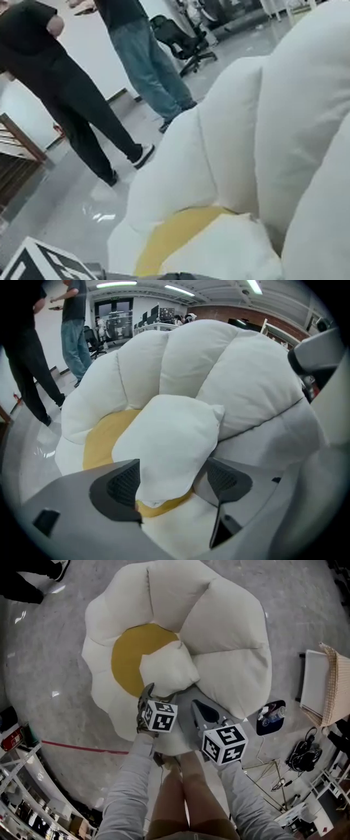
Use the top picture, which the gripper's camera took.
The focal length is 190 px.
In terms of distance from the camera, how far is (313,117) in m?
0.175

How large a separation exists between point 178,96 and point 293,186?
1.614 meters

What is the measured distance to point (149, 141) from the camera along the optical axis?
1.770m

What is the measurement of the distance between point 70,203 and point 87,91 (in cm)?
115.6

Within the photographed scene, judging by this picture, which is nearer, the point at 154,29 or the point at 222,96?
the point at 222,96

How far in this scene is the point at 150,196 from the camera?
56.8cm

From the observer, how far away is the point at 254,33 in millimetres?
3306

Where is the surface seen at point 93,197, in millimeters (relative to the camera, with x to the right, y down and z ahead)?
(-676, 457, 1512)

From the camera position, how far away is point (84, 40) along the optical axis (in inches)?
129.08

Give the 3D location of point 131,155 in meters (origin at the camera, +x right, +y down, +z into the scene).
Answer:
(-0.317, 0.104, 1.419)

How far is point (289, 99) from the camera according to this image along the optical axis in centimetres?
21.4

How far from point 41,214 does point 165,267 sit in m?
2.068

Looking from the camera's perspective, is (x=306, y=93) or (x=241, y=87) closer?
(x=306, y=93)

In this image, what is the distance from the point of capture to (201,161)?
504 millimetres

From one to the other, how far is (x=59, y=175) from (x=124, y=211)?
1433 millimetres

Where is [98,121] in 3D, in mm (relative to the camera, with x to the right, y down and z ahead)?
(-506, -133, 1273)

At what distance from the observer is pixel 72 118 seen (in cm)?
127.6

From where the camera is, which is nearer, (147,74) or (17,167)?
(147,74)

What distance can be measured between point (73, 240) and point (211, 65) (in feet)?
9.032

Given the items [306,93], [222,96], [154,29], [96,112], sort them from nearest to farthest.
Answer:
1. [306,93]
2. [222,96]
3. [96,112]
4. [154,29]

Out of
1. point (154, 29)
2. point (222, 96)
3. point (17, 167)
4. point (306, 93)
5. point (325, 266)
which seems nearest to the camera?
point (325, 266)

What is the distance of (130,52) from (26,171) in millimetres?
3501

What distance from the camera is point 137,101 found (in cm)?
379.9
